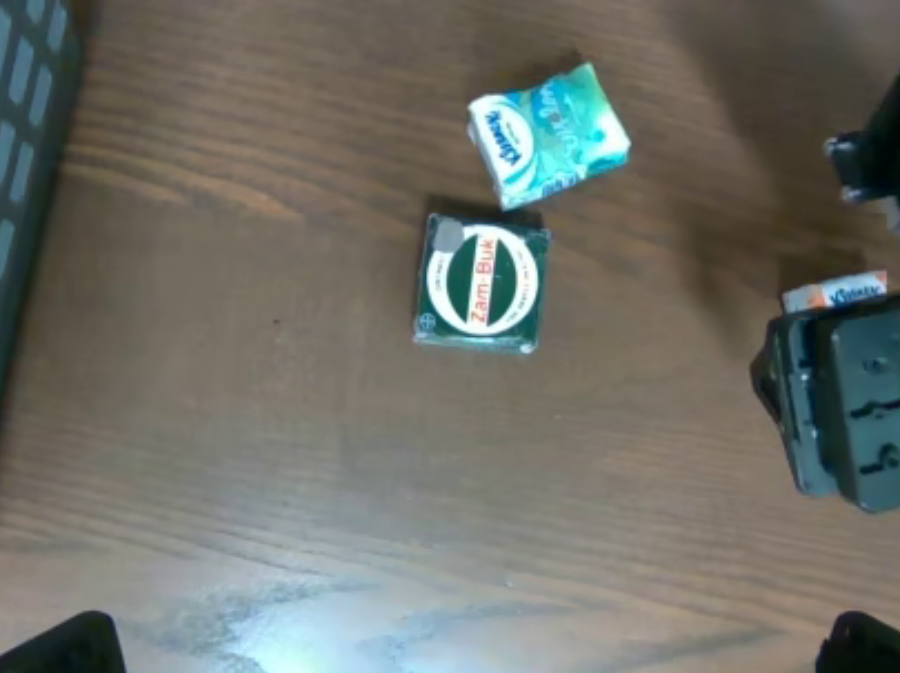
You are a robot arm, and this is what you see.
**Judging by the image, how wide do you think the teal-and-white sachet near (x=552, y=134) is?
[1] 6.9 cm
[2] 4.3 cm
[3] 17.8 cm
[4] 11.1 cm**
[1]

